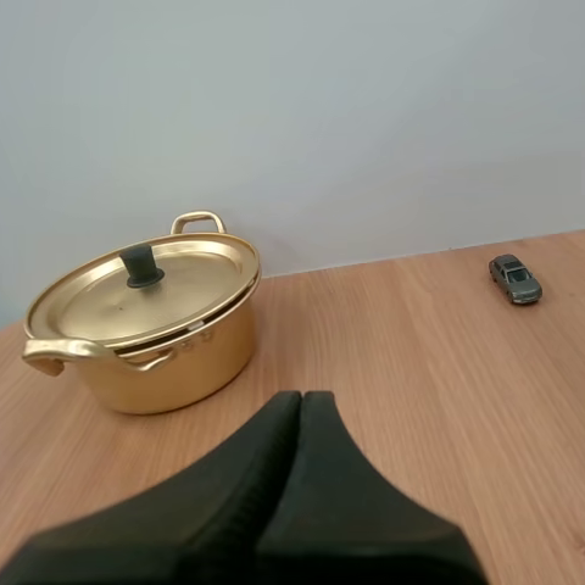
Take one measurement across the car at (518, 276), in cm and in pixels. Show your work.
True span ≈ 3.0 cm
Endpoints: (502, 290), (528, 269)
Span in pixels = sqrt((528 - 502)^2 + (290 - 269)^2) = 33 px
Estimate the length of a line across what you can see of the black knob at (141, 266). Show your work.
True span ≈ 3.0 cm
Endpoints: (135, 246), (148, 285)
Span in pixels = sqrt((148 - 135)^2 + (285 - 246)^2) = 41 px
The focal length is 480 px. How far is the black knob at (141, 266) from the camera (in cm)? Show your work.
Distance = focal length * true span / span in pixels = 480 * 3.0 / 41 = 35.1 cm
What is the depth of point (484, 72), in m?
0.42
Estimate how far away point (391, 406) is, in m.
0.32
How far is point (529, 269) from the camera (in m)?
0.41
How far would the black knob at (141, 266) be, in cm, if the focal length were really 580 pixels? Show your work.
Distance = focal length * true span / span in pixels = 580 * 3.0 / 41 = 42.4 cm
